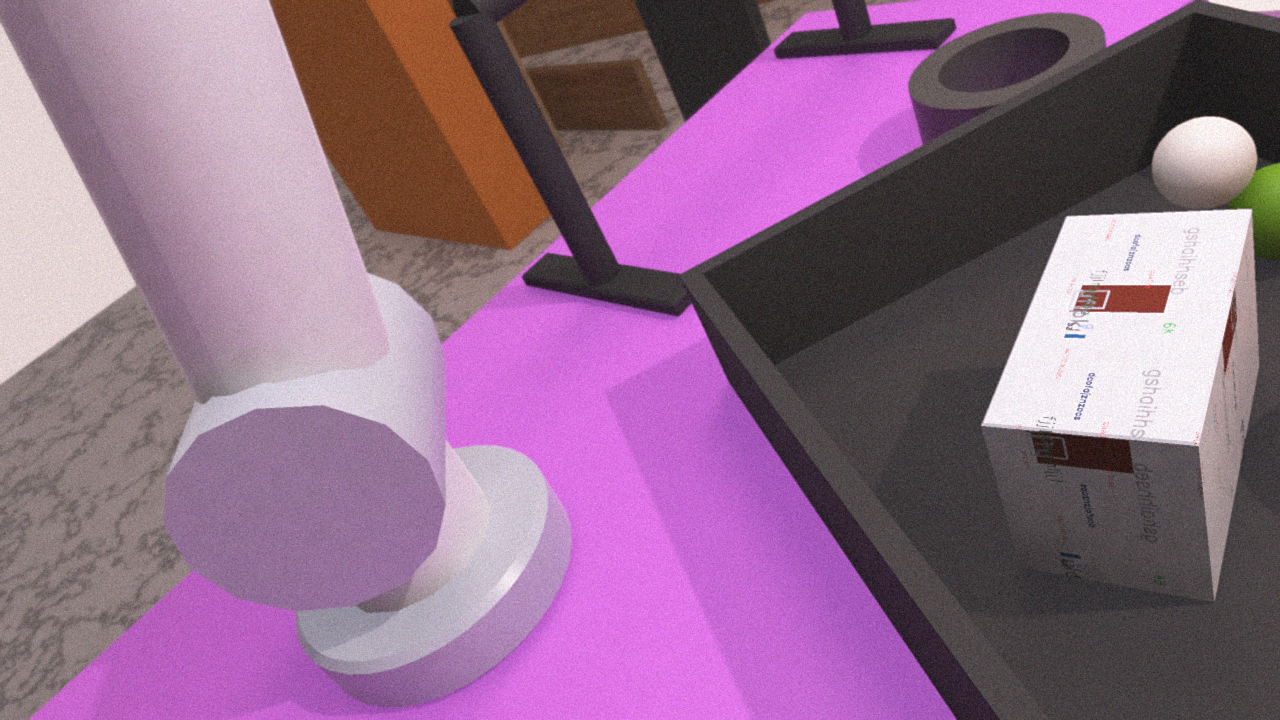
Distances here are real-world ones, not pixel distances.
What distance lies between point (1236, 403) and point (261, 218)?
35.2 cm

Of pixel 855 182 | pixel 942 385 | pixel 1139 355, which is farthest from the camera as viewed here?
pixel 855 182

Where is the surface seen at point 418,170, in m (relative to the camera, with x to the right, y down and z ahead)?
(-0.689, -0.590, 2.980)

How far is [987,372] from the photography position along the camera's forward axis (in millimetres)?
450

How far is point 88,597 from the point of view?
2.395 meters

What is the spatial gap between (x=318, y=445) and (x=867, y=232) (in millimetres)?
289

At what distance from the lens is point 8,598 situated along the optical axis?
2.555 m

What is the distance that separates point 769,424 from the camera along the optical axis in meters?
0.432

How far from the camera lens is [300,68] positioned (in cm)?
302.9

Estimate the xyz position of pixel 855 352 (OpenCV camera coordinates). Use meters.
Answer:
(0.112, -0.004, 0.500)

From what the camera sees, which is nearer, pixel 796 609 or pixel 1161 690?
pixel 1161 690

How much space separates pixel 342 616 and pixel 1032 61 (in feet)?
1.724

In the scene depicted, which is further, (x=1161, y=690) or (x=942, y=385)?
(x=942, y=385)

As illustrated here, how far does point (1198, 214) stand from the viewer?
0.357 metres

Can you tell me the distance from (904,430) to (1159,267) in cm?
13.5

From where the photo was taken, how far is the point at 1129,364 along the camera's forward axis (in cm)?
31.5

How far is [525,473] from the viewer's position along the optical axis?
48.0cm
